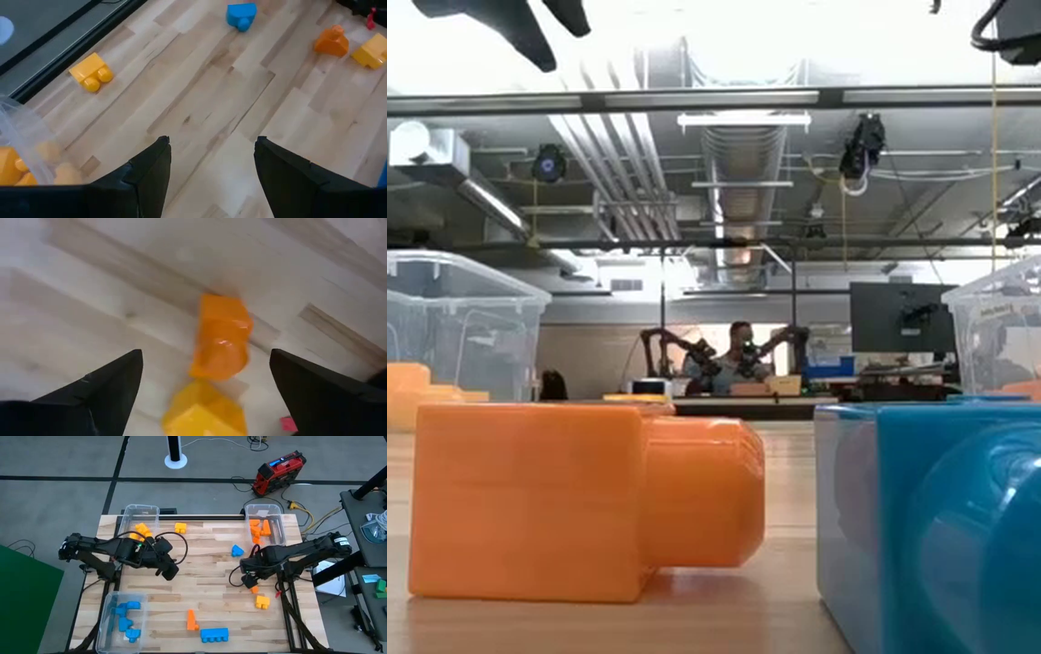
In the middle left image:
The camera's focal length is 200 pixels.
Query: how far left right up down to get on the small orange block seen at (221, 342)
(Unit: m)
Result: 0.005 to the right, 0.010 up
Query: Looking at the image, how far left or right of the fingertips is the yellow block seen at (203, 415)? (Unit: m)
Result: 0.002 to the left
